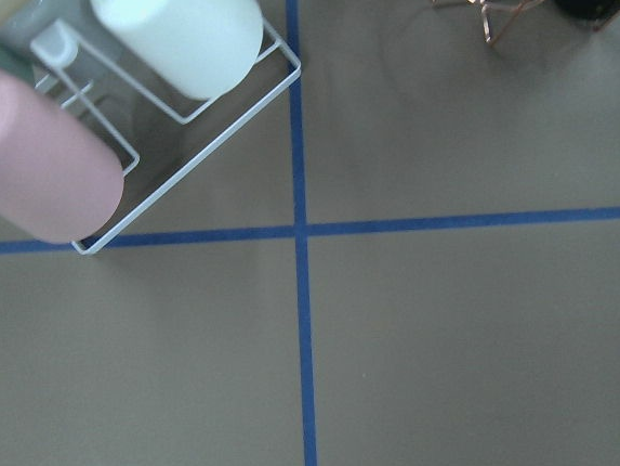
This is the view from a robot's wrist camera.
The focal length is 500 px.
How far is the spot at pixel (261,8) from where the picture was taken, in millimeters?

424 mm

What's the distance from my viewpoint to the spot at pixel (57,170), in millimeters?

293 mm

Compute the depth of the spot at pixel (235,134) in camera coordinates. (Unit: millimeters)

416 mm

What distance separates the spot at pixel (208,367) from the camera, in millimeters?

401 mm

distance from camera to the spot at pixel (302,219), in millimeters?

409 mm

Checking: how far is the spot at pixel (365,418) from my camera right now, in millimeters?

395 mm

